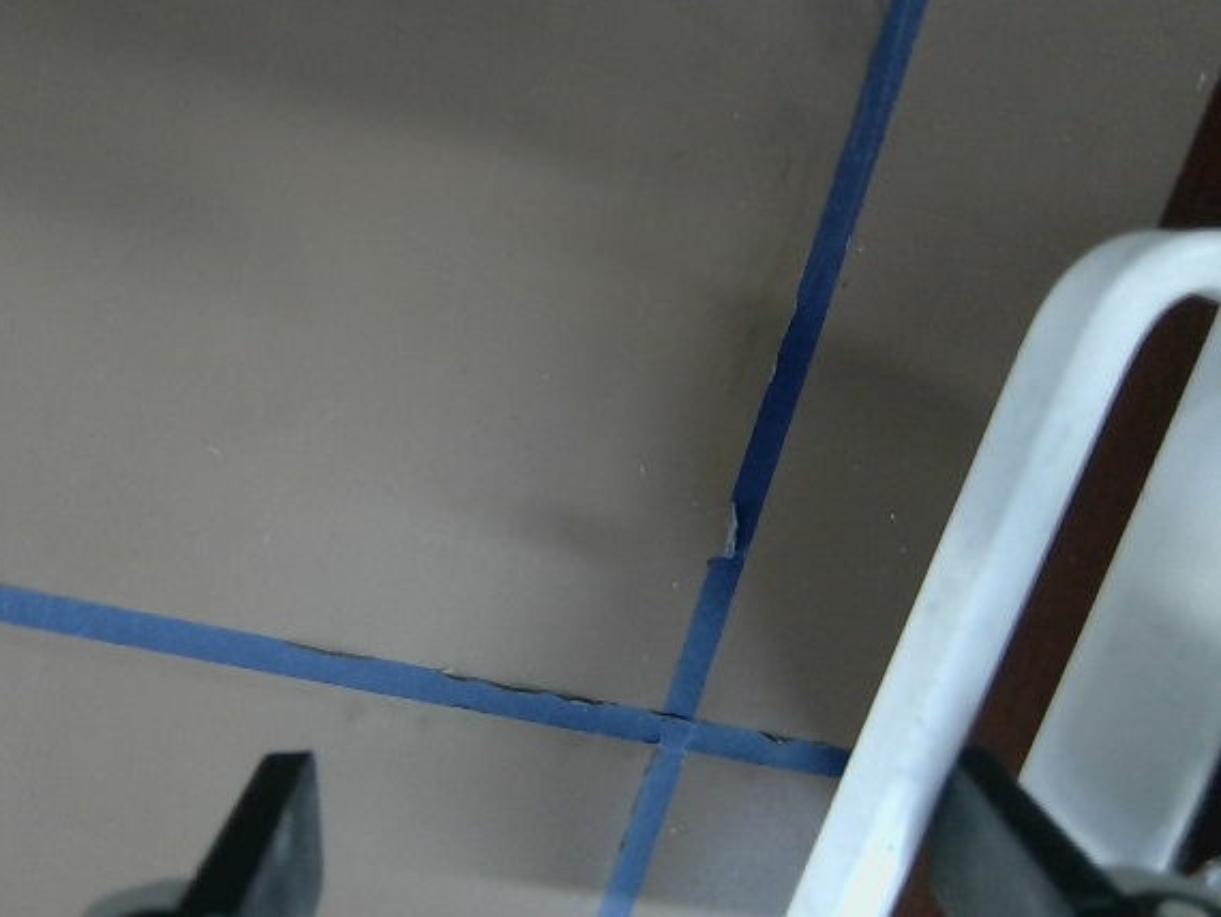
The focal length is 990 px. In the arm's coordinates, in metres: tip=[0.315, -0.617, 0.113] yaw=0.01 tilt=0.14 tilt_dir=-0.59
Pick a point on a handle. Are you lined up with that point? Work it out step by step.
Handle: at (1018, 508)
Spot straight below the gripper: (534, 544)
Error right in the image ≈ 0.057 m
Error up in the image ≈ 0.044 m
Image right, in the arm's axes = (cos(yaw), sin(yaw)) = (cos(0.01), sin(0.01)) = (1.000, 0.010)
Image up, in the arm's axes = (-sin(yaw), cos(yaw)) = (-0.010, 1.000)
Move = error right * image right + error up * image up = 0.057 * (1.000, 0.010) + 0.044 * (-0.010, 1.000) = (0.057, 0.045) m
Goal = tip + move = (0.315, -0.617) + (0.057, 0.045) = (0.372, -0.572) m
Distance to move = sqrt(0.057^2 + 0.045^2) = 0.073 m
Lined up (within 0.02 m)? 0.073 >= 0.02, so no
